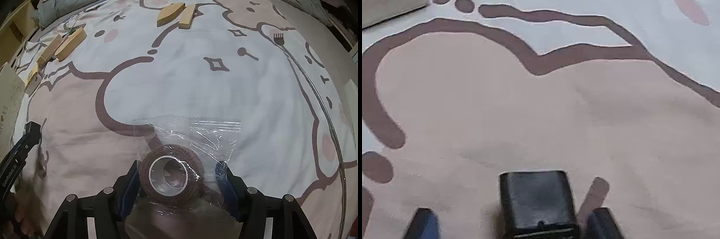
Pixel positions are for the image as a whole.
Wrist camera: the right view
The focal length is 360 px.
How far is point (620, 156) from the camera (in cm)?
14.9
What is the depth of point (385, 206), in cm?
12.1
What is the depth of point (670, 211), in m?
0.134
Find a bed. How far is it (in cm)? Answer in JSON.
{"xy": [629, 100], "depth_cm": 17.0}
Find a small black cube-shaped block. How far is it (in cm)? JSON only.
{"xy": [539, 231], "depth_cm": 10.6}
